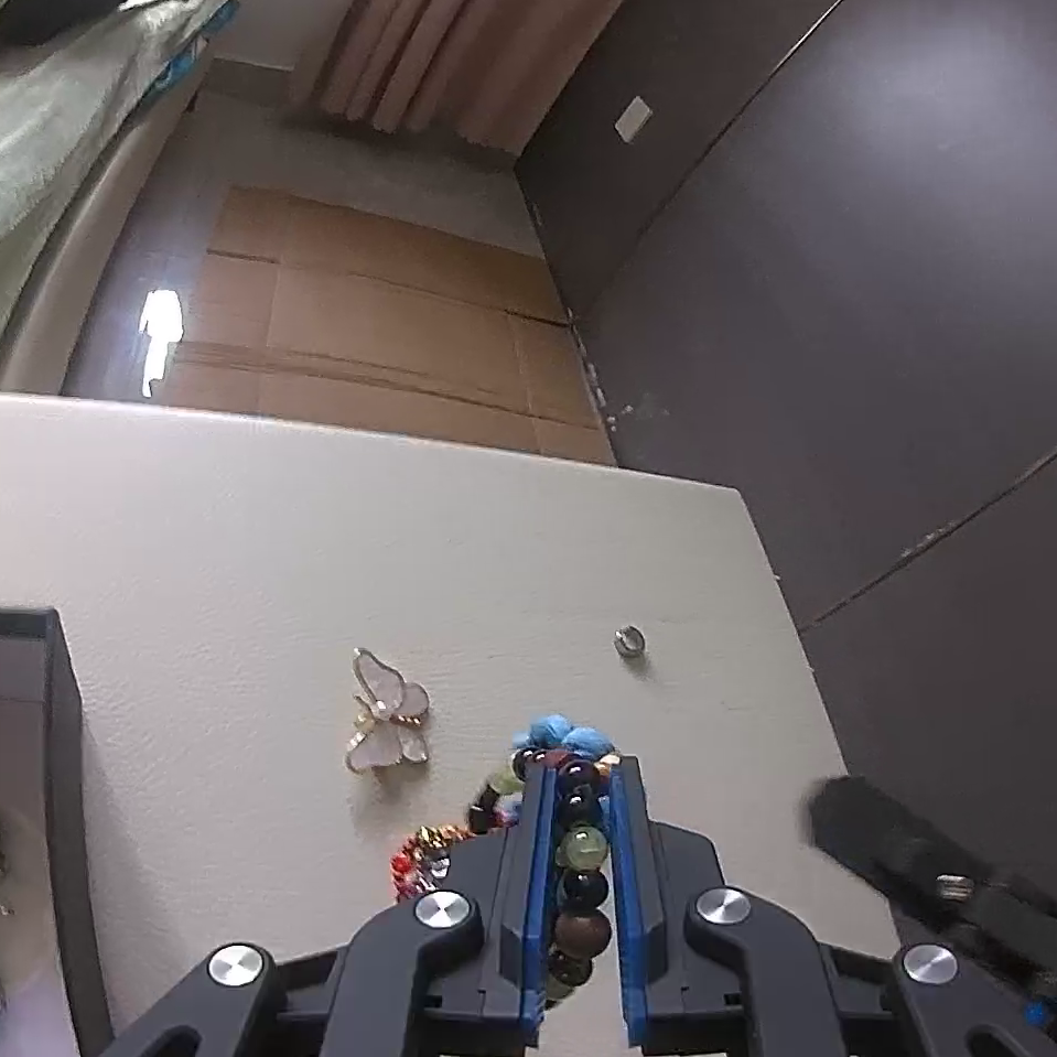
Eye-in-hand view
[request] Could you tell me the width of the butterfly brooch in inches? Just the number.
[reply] 1.0
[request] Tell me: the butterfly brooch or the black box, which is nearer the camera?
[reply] black box
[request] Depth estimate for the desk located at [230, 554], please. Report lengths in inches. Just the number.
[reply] 8.5
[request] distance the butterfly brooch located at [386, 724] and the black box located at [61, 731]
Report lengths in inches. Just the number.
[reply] 4.3
